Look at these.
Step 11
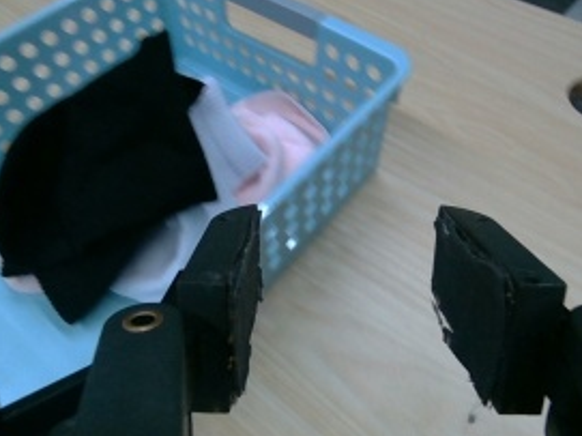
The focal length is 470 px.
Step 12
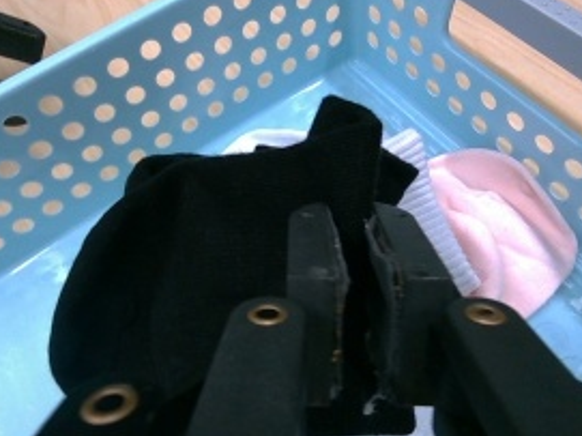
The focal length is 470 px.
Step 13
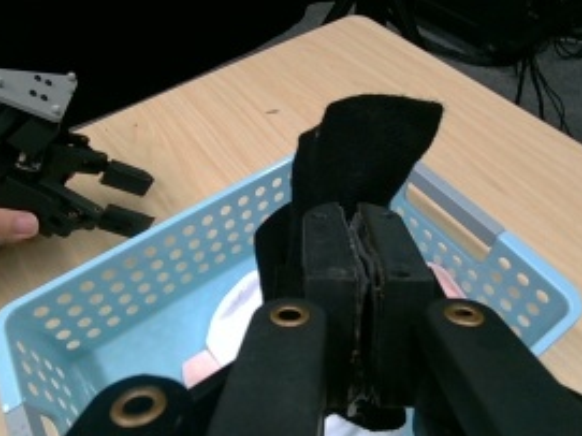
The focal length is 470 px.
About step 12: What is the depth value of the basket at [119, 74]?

The depth is 193 mm.

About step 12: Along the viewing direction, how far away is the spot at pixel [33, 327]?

Roughly 216 mm.

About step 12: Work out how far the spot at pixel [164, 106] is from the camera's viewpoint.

216 mm.

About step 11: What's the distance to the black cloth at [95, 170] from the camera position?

Close to 248 mm.

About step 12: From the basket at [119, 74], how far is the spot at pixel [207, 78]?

It comes to 41 mm.

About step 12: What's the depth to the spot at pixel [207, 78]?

It's about 219 mm away.

